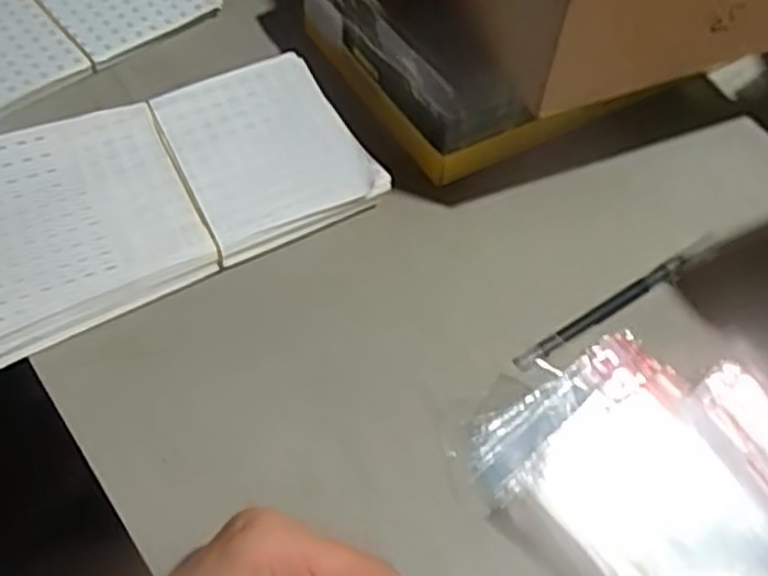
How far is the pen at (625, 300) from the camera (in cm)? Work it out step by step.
Edge pixels: (517, 368), (716, 241)
True size across the view ≈ 12.6 cm
Apparent size = √((716 - 517)² + (368 - 241)²) = 236 px
Focal length ≈ 800 px
Distance from the camera = focal length · true size / apparent size = 800 · 12.6 / 236 = 42.7 cm
